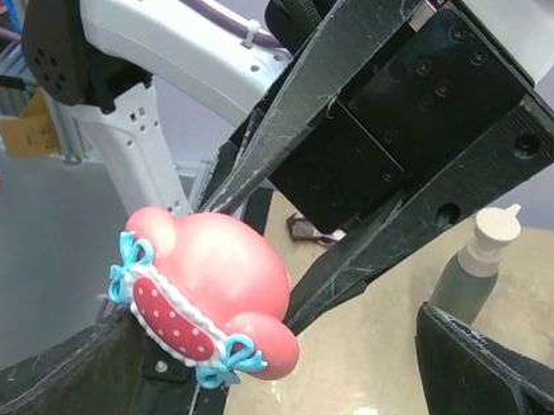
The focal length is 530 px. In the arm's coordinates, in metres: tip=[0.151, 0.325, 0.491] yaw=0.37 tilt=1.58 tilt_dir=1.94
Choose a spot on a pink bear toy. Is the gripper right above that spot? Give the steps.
Pink bear toy: pixel (200, 279)
Spot straight below the gripper: (279, 316)
Gap right in the picture ≈ -0.020 m
Gap up in the picture ≈ -0.009 m (as if seen from straight overhead; perspective puts the point's pixel above the landing spot)
Picture right, in the arm's axes = (cos(yaw), sin(yaw)) = (cos(0.37), sin(0.37)) = (0.932, 0.362)
Picture up, in the arm's axes = (-sin(yaw), cos(yaw)) = (-0.362, 0.932)
Move = gap right * picture right + gap up * picture up = -0.020 * (0.932, 0.362) + (-0.009) * (-0.362, 0.932) = (-0.015, -0.016) m
Goal = tip + move = (0.151, 0.325) + (-0.015, -0.016) = (0.136, 0.309) m
Length of the move = sqrt((-0.015)^2 + (-0.016)^2) = 0.022 m
Lined up (within 0.02 m)? 0.022 >= 0.02, so no
